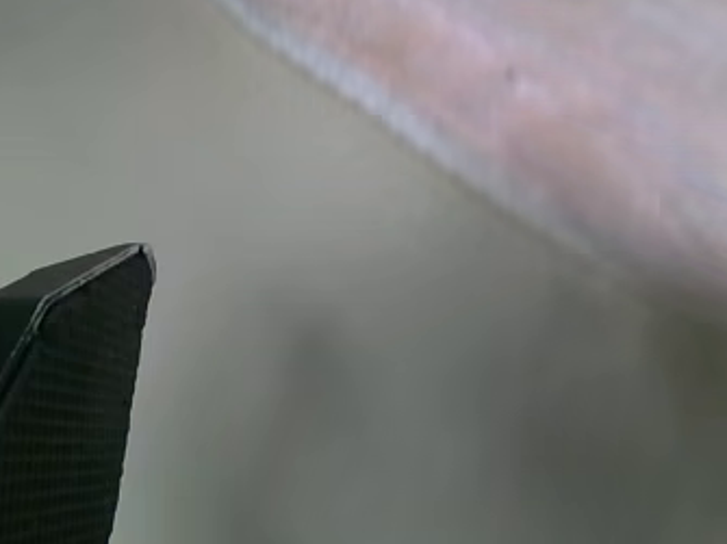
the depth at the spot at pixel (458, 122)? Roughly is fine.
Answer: Estimated at 18 centimetres.
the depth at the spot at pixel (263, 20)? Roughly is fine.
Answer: Estimated at 20 centimetres.
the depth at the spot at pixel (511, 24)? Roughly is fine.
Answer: Estimated at 19 centimetres.
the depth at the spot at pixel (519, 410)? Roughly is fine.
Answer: Estimated at 14 centimetres.
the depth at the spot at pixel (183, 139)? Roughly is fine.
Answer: Estimated at 18 centimetres.
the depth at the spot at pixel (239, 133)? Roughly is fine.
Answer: Estimated at 18 centimetres.
